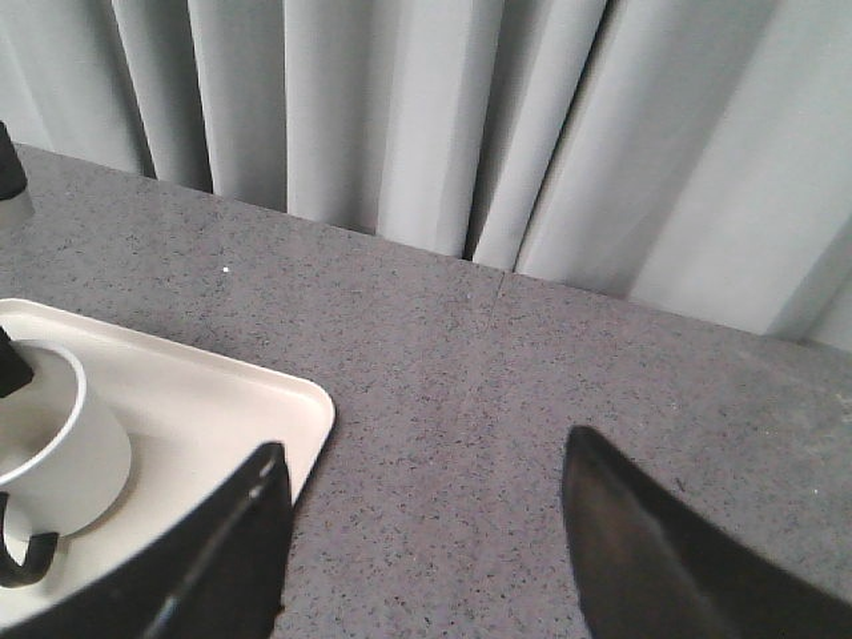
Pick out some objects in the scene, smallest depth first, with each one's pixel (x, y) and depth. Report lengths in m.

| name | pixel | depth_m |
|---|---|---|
| white mug | [64, 457] | 0.348 |
| white tray | [189, 416] | 0.472 |

